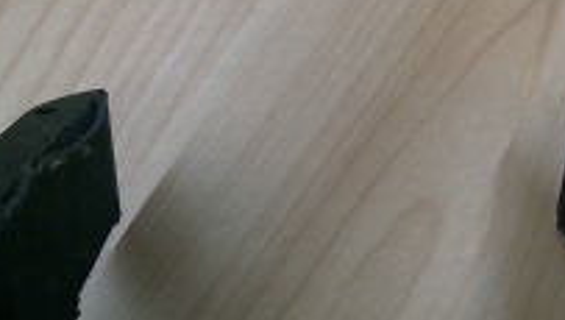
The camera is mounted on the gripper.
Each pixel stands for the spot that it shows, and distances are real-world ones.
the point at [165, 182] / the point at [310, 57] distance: 4 cm
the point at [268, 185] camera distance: 11 cm
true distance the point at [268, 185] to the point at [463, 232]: 3 cm
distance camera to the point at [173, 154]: 11 cm
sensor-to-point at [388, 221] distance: 10 cm
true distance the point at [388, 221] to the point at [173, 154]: 4 cm
